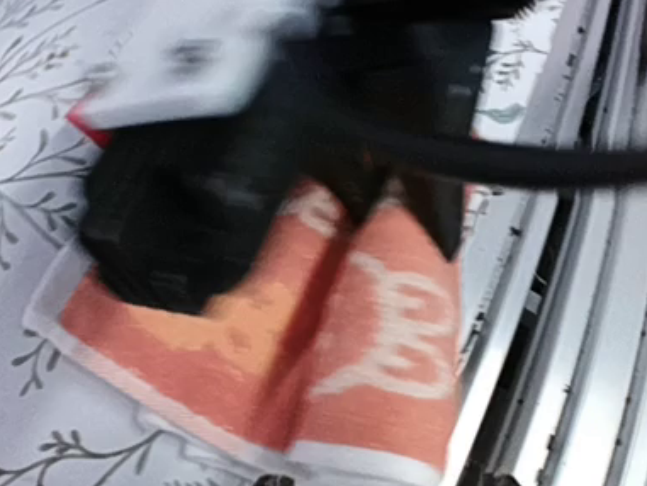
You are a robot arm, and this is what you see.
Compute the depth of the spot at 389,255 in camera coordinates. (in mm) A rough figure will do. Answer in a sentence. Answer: From the lens, the spot at 389,255 is about 165 mm away.
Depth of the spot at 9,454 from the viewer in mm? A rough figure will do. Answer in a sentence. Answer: In this image, the depth of the spot at 9,454 is roughly 155 mm.
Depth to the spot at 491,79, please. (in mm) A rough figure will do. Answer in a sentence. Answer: Judging by eye, the spot at 491,79 is 267 mm from the camera.
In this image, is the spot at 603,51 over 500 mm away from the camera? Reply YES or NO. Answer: NO
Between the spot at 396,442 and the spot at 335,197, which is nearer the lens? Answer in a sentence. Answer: In the depth comparison of the spot at 335,197 and the spot at 396,442, the closer one is the spot at 396,442.
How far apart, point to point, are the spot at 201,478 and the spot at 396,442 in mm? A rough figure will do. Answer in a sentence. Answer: distance from the spot at 201,478 to the spot at 396,442 is roughly 68 mm
